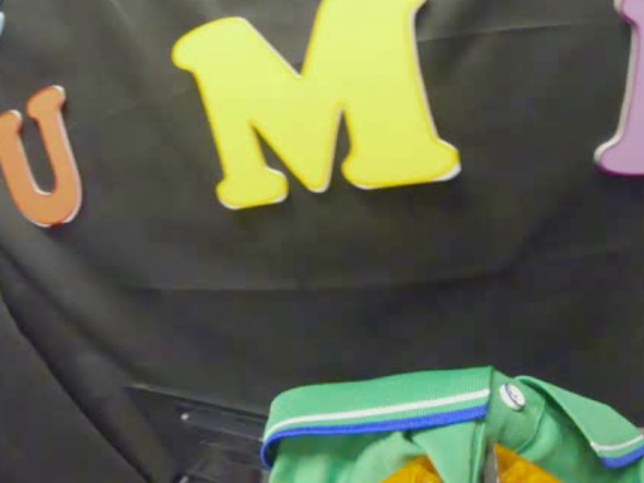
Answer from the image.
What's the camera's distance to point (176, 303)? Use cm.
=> roughly 89.7 centimetres
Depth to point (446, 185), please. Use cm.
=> roughly 59.1 centimetres
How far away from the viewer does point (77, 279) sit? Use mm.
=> roughly 980 millimetres
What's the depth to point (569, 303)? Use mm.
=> roughly 596 millimetres
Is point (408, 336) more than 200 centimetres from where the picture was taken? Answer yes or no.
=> no
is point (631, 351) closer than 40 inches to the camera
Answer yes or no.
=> yes
